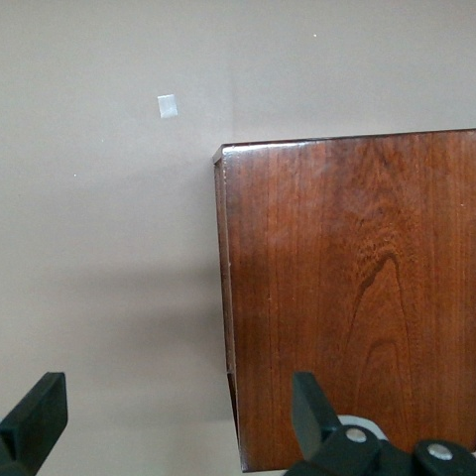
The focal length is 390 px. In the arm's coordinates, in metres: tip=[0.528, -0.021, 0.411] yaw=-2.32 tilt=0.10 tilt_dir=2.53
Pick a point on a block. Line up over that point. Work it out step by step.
Block: at (353, 237)
Spot straight below the gripper: (192, 232)
Error right in the picture ≈ 0.158 m
Error up in the picture ≈ 0.025 m
Picture right, in the arm's axes = (cos(yaw), sin(yaw)) = (cos(-2.32), sin(-2.32)) = (-0.681, -0.732)
Picture up, in the arm's axes = (-sin(yaw), cos(yaw)) = (0.732, -0.681)
Move = error right × picture right + error up × picture up = 0.158 × (-0.681, -0.732) + 0.025 × (0.732, -0.681) = (-0.089, -0.133) m
Goal = tip + move = (0.528, -0.021) + (-0.089, -0.133) = (0.439, -0.154) m
Distance to move = √((-0.089)² + (-0.133)²) = 0.160 m
Lined up before moving (within 0.02 m)? 0.160 ≥ 0.02, so no
